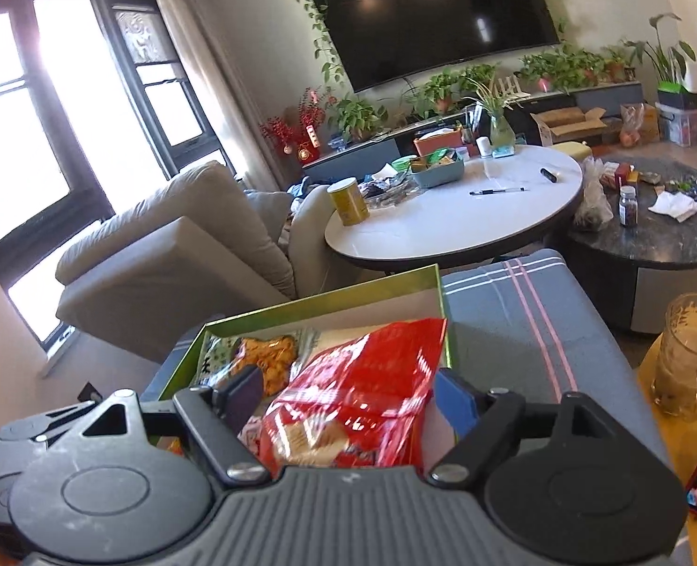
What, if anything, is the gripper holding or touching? The gripper's jaws are positioned on either side of a shiny red package, but it is not clear whether they are touching it.
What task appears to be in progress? The gripper appears to be picking up a package from an open box or placing one into it.
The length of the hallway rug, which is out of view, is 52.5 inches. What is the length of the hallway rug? The hallway rug is 52.5 inches long.
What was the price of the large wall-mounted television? The photo cannot show this.
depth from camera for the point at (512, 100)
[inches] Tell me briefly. Maybe 72.5 inches.
